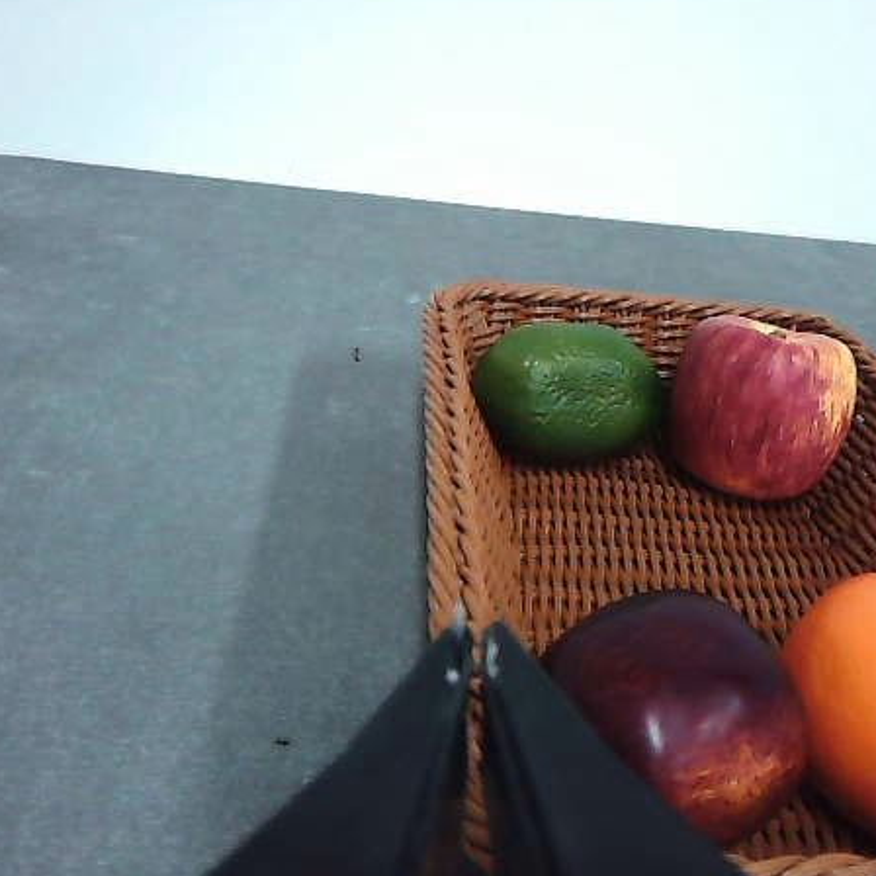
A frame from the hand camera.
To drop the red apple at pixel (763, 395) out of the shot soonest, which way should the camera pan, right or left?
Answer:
Left
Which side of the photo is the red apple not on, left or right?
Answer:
Left
